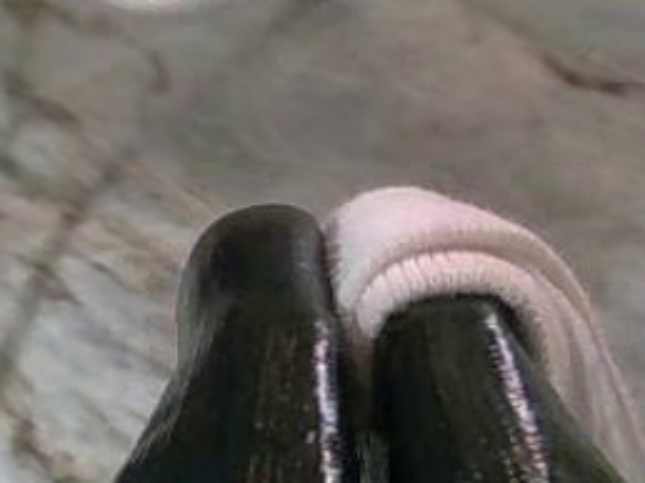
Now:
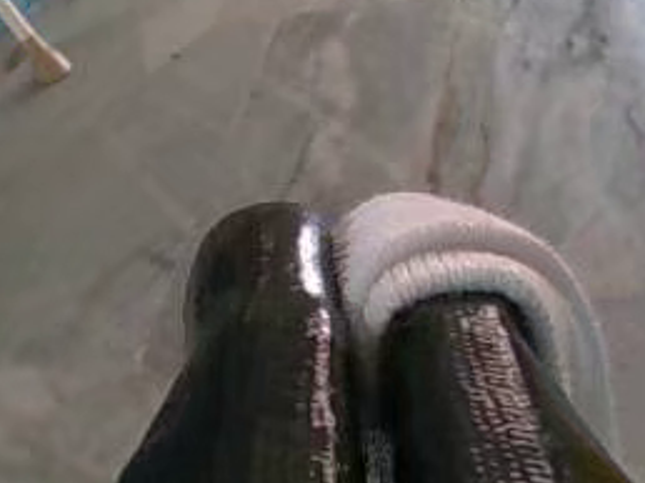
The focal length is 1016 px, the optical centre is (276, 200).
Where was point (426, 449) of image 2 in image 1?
on the gripper
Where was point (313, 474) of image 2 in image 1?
on the gripper
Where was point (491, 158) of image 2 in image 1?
out of view
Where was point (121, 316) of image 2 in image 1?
out of view
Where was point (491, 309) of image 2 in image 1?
on the gripper
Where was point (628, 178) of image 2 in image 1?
out of view
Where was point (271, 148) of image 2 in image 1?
out of view
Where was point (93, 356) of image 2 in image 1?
out of view
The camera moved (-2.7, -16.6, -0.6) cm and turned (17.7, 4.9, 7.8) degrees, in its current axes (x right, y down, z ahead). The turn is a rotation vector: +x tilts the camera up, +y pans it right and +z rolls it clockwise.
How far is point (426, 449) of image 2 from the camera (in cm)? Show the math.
Match in image 1: it moves with the camera, so can't triangulate
Depth ≈ 6.5 cm
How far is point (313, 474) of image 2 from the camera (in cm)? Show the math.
Match in image 1: it moves with the camera, so can't triangulate
Depth ≈ 6.0 cm
